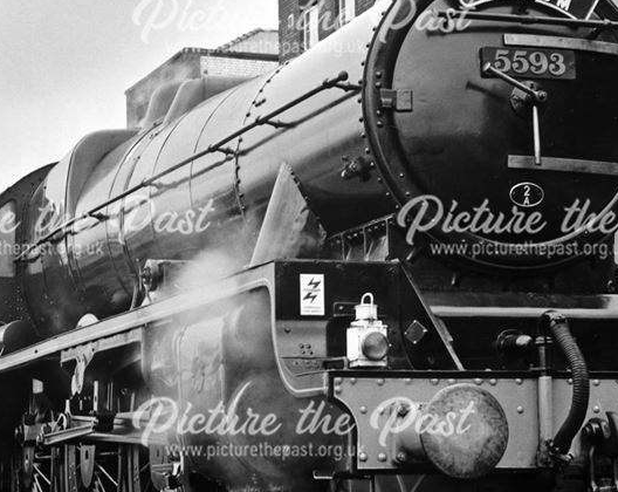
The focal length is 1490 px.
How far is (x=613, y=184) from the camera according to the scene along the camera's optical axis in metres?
6.80

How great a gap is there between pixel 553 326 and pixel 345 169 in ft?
3.87

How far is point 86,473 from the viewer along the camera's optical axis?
33.2 ft

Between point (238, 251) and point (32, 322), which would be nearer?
point (238, 251)

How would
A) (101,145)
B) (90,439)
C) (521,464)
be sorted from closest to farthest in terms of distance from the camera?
(521,464) → (90,439) → (101,145)

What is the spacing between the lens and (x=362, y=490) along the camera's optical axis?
19.3 ft

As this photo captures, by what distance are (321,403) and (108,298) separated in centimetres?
405

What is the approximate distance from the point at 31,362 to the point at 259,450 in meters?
4.02

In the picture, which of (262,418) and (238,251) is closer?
(262,418)

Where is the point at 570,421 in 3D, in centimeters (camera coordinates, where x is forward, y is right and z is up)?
(577, 101, -68)

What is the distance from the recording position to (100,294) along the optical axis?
1007 centimetres

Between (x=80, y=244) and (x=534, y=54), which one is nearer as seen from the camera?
(x=534, y=54)

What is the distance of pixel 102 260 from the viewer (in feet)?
32.4

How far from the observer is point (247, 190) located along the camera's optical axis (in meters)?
7.70

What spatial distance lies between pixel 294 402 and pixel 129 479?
3.24 m

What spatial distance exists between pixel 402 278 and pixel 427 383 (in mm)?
772

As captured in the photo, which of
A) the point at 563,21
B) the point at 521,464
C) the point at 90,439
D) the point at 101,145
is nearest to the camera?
the point at 521,464

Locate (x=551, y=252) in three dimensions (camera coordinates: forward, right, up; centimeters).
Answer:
(671, 110, -3)

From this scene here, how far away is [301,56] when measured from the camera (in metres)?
7.74

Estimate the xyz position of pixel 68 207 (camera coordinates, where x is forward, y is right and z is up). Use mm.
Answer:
(11080, -1795, 284)

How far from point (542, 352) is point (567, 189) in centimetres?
93

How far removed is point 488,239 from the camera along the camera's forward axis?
6583 millimetres

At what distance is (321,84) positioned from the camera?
687cm
